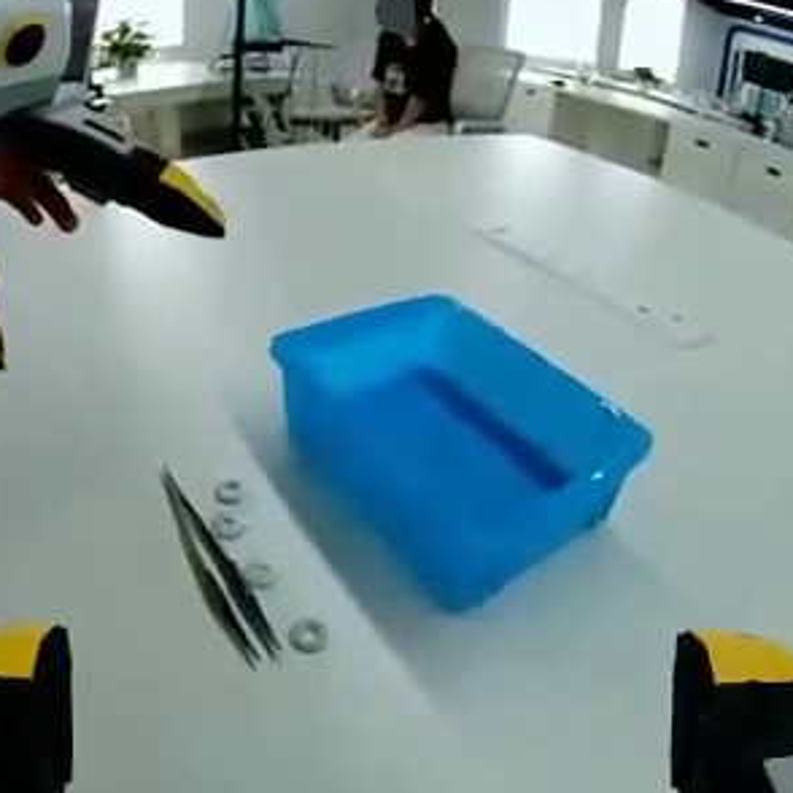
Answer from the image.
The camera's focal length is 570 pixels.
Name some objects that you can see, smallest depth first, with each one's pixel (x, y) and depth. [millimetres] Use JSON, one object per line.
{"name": "metal nut", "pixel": [308, 637], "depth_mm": 213}
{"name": "metal tweezers", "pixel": [222, 583], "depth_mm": 230}
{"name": "blue plastic bin", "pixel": [476, 457], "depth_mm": 306}
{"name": "gray mesh chair", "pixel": [484, 82], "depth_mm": 2258}
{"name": "green potted plant", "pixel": [125, 47], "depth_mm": 2360}

